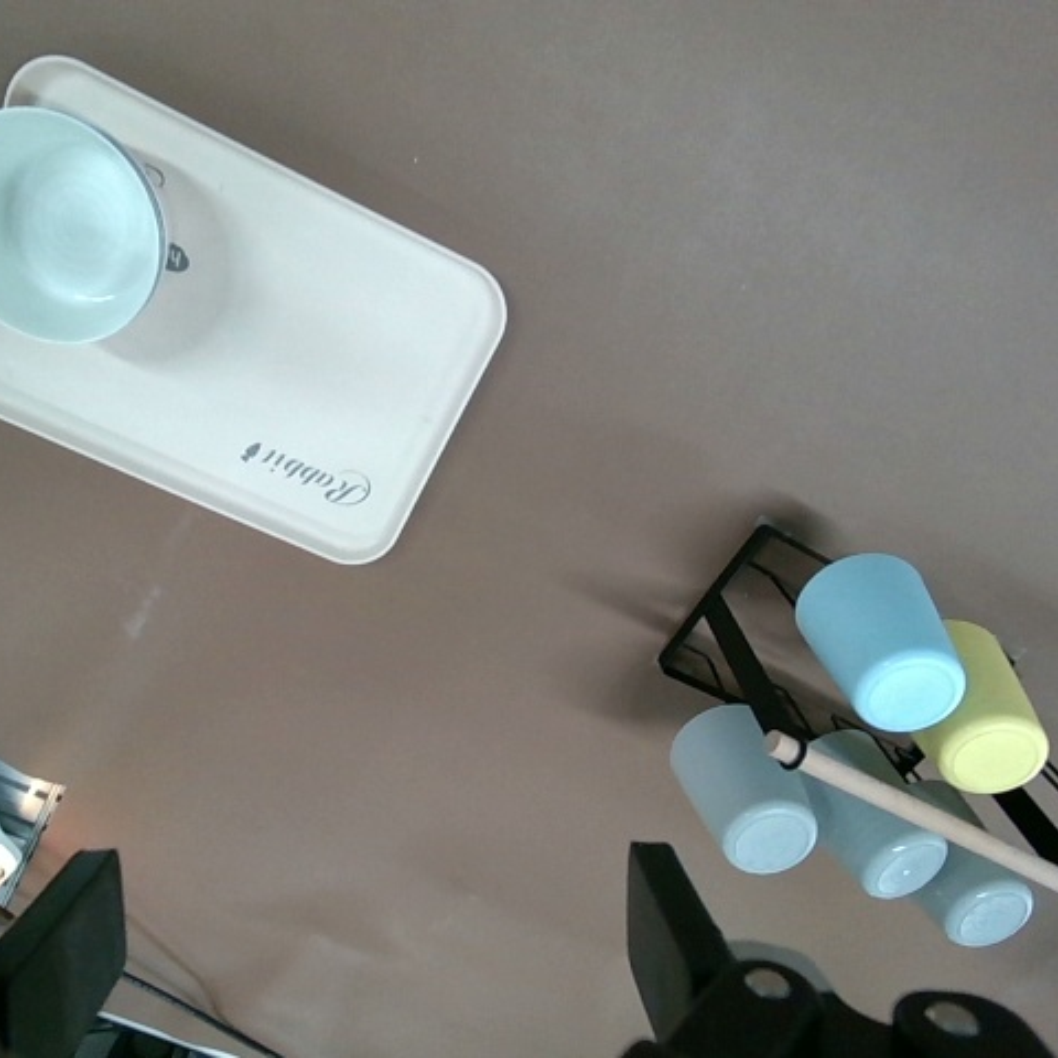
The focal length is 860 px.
[request] the light blue cup at pixel x=865, y=616, width
Use meters. Reply in plain English.
[reply] It measures about 0.063 metres.
[request] How much does the light blue cup at pixel x=865, y=616 measure along its longest side? Use meters. Reply in plain English.
[reply] 0.102 metres end to end.
[request] In this picture, how far from the camera is the tray? Use meters. Reply in plain English.
[reply] 0.544 metres.
